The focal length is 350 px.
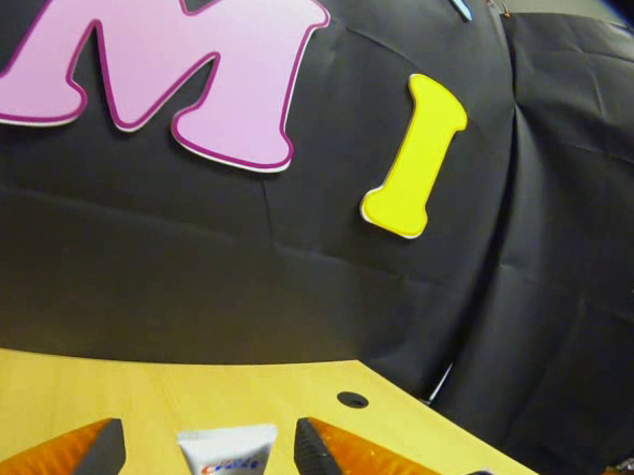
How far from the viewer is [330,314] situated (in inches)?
21.54

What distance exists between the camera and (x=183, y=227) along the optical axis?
37.2cm

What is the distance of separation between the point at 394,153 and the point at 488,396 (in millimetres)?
711

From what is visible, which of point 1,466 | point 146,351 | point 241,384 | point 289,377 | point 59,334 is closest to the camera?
point 1,466

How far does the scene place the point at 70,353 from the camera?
1.105 feet

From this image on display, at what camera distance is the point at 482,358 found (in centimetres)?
74.5

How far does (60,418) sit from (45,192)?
0.906ft

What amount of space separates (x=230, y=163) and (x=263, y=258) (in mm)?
148

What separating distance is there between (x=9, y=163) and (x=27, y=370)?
0.932ft

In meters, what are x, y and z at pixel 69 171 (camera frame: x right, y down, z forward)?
(-0.245, -0.087, 0.279)

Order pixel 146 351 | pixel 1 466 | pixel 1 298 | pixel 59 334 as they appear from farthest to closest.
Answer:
pixel 146 351 → pixel 59 334 → pixel 1 298 → pixel 1 466

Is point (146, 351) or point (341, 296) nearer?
point (146, 351)

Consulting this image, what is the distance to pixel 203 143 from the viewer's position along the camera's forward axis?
353 millimetres

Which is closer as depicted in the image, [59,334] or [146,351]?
[59,334]

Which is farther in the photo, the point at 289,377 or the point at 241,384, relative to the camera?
the point at 289,377

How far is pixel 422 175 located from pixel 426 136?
0.075 meters

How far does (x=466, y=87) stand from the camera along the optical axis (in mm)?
583

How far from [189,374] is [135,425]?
147 mm

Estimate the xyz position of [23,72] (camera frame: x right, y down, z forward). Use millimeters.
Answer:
(-265, -205, 209)

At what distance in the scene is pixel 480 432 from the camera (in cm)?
71.0

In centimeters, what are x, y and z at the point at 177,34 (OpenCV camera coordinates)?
(-12.8, -26.1, 29.6)

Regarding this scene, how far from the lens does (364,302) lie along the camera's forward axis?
22.81 inches

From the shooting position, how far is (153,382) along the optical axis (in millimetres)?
366
